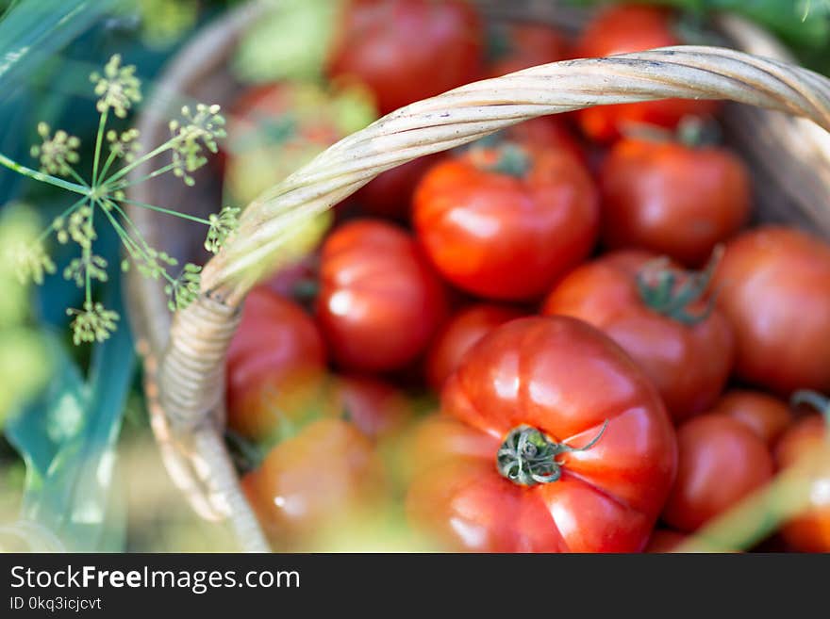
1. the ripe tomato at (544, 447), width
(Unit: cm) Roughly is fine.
9
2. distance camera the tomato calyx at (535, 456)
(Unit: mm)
376
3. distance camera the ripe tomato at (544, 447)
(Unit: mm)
377
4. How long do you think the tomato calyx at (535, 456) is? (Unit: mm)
34
